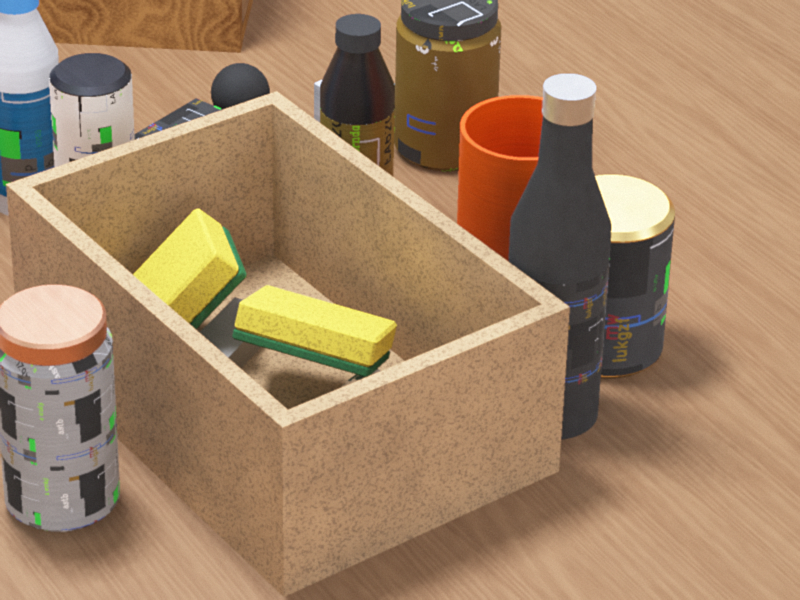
Query: From the camera, how far is the bottle at (568, 238)? Measure in metres. Tell me briefly.
Result: I'd estimate 1.57m.
Query: Estimate the distance that separates the surface at (527, 43) and the jar at (57, 409). Measure in metres. Tell me briefly.
Result: Just about 0.67m.
Query: Could you estimate how far the surface at (556, 274) is from the camera? Measure in metres. Tell me briefly.
Result: Maybe 1.58m.
Query: Which sits in front relative to the camera, the sponge at (315, 330) or the surface at (527, 43)? Tell me briefly.
Result: It's the sponge at (315, 330).
Query: depth of the jar at (57, 409)
Measure in metres. Tell me briefly.
Result: Approximately 1.51m.
Query: what depth is the surface at (605, 264) at
Measure in metres. Tell me briefly.
Result: Roughly 1.59m from the viewpoint.
